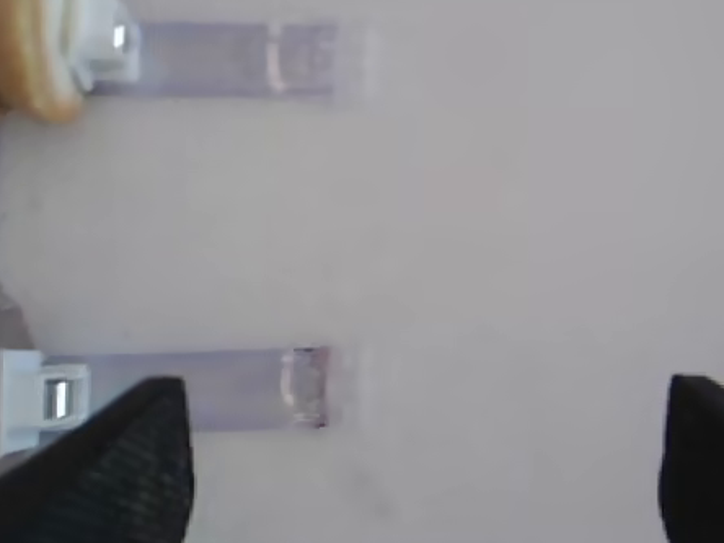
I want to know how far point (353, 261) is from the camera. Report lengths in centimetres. About 35.9 cm.
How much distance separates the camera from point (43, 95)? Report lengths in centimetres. The camera is 30.7 cm from point (43, 95).
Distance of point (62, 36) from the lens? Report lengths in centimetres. Somewhere near 31.3 cm.
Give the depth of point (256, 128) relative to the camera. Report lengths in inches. Around 14.4 in.
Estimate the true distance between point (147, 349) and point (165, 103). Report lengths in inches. 4.4 in
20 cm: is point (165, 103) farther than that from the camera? yes
